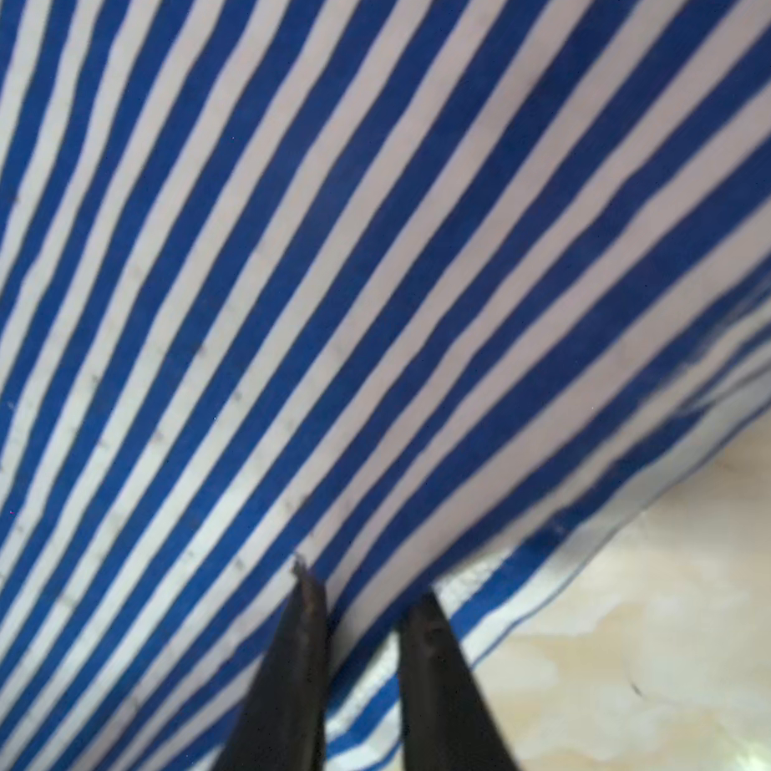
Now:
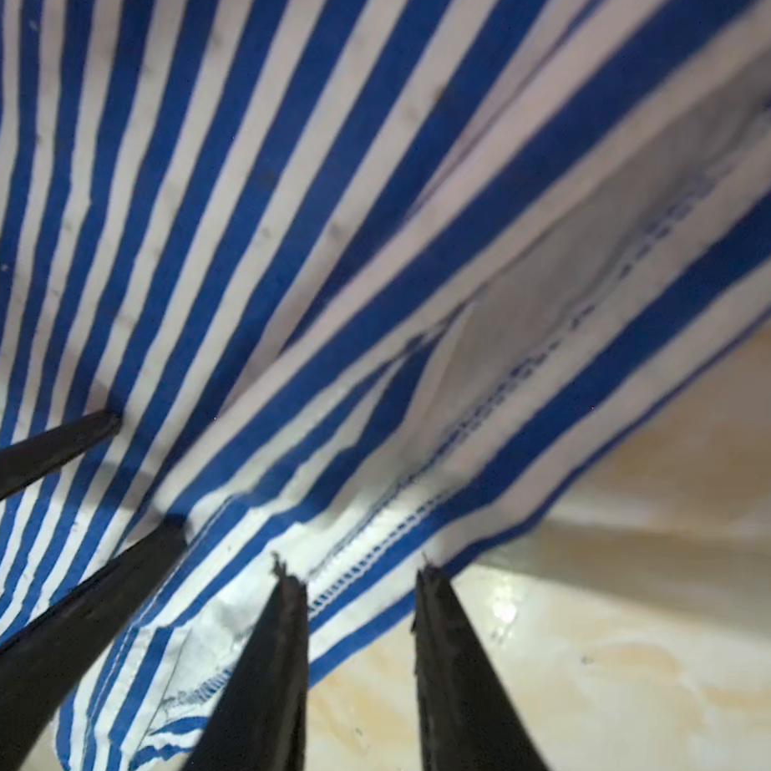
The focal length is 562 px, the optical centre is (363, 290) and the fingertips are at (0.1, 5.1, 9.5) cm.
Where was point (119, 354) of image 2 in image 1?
[59, 624]
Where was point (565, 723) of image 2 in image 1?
out of view
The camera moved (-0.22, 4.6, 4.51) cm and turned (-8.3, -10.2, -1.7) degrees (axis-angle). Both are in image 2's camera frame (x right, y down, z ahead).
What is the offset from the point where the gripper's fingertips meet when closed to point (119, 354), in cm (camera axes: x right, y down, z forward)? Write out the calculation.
Same point in image 1: (59, 624)
Lens distortion: small, but non-square pixels can throw off triangulation
Depth by eye ~ 12.5 cm
Right of the camera = (x - centre x) * depth / focal length = (119 - 363) * 12.5 / 562 = -5.4 cm
Down from the camera = (y - centre y) * depth / focal length = (354 - 290) * 12.5 / 562 = 1.4 cm
Offset = (right, down, depth) - fingertips = (-5.4, 1.4, 12.5) - (0.1, 5.1, 9.5) = (-5.5, -3.7, 3.0) cm
Between the fingers? no
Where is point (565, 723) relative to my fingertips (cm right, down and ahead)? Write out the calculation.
Same point in image 1: out of view, so can't triangulate
Depth by eye ~ 10.6 cm
Right of the camera ~ 3.8 cm
Down from the camera ~ 7.6 cm
Offset = (right, down, depth) - fingertips = (3.8, 7.6, 10.6) - (0.1, 5.1, 9.5) = (3.7, 2.5, 1.1) cm
Between the fingers? no
